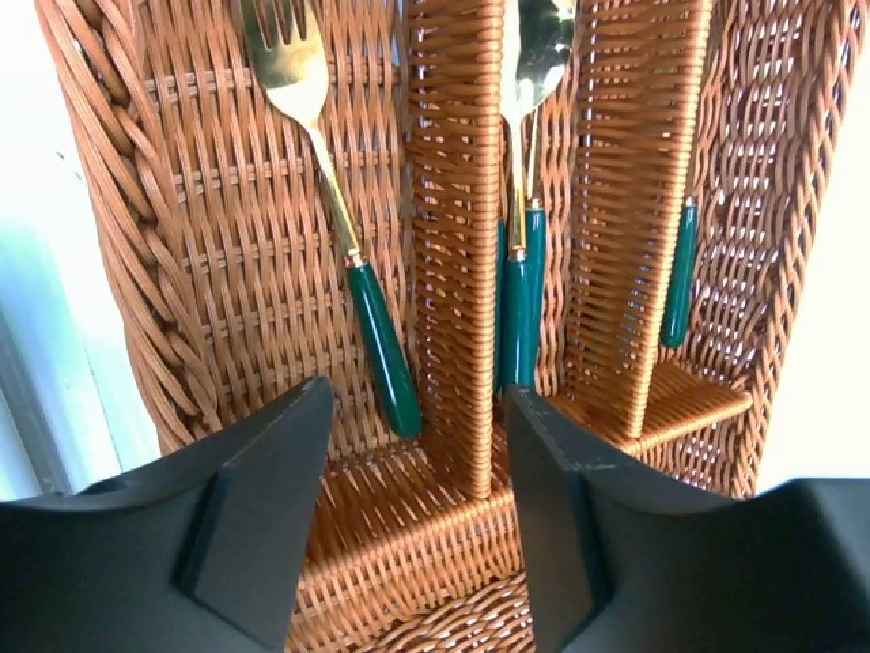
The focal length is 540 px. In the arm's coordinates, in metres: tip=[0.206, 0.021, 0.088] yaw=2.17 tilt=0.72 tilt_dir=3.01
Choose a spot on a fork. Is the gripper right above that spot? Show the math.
Fork: pixel (341, 225)
Where the gripper would land: (329, 317)
Gap right in the image ≈ 0.005 m
Gap up in the image ≈ 0.035 m
Image right, in the arm's axes = (cos(yaw), sin(yaw)) = (cos(2.17), sin(2.17)) = (-0.564, 0.826)
Image up, in the arm's axes = (-sin(yaw), cos(yaw)) = (-0.826, -0.564)
Move = gap right × image right + gap up × image up = 0.005 × (-0.564, 0.826) + 0.035 × (-0.826, -0.564) = (-0.032, -0.016) m
New position = tip + move = (0.206, 0.021) + (-0.032, -0.016) = (0.174, 0.005) m
Distance to move = √((-0.032)² + (-0.016)²) = 0.036 m
Lined up (within 0.02 m)? 0.036 ≥ 0.02, so no
